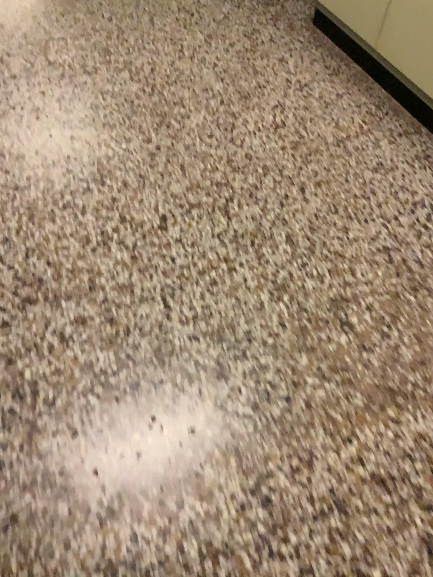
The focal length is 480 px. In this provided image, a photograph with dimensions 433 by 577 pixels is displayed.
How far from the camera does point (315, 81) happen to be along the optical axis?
2.36 metres

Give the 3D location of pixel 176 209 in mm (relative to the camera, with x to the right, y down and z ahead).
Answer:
(-142, -261, 1729)

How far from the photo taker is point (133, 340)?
1.38 m

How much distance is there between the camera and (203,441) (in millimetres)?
1204

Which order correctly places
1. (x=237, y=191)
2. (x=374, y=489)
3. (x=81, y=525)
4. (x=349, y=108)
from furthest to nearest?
(x=349, y=108), (x=237, y=191), (x=374, y=489), (x=81, y=525)

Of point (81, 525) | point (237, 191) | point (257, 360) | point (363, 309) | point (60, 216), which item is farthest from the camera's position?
point (237, 191)

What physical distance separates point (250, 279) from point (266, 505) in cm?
68

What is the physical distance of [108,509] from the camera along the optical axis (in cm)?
109

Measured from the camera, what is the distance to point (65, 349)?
1.35 meters

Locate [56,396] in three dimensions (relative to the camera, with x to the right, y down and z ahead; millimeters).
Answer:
(-415, 298, 1258)

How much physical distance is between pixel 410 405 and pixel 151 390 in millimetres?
699

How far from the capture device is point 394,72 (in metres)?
2.15

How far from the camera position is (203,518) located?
3.58ft

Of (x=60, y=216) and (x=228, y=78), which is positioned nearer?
(x=60, y=216)

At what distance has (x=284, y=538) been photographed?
1074 mm

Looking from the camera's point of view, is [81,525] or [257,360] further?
[257,360]

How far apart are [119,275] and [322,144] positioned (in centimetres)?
107

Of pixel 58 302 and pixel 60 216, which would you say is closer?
pixel 58 302

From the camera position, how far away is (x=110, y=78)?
2268 mm

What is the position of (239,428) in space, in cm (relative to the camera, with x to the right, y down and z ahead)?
(6, 37, 123)

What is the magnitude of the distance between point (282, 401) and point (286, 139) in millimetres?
1198

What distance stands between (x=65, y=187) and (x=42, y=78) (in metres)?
0.79

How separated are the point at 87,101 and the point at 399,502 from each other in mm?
1936
